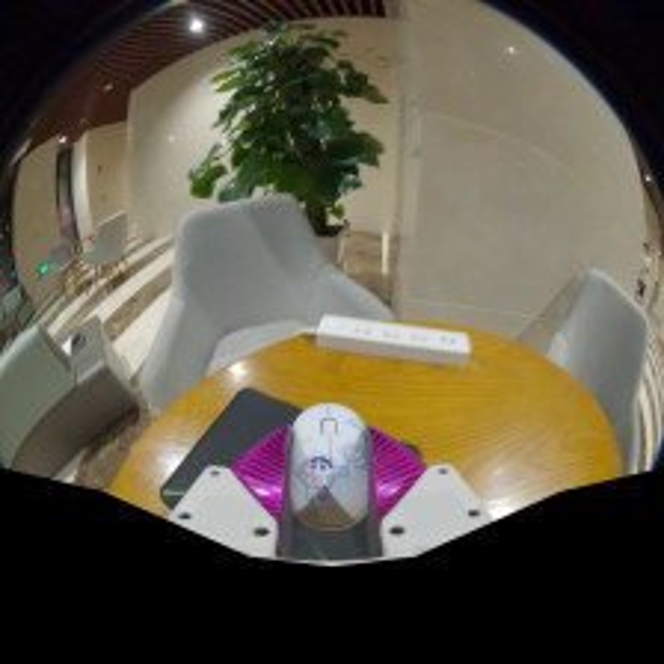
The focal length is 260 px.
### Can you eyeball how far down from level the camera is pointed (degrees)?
39°

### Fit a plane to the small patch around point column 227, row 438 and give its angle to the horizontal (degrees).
1°

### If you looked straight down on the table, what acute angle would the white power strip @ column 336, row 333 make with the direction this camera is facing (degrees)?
77°

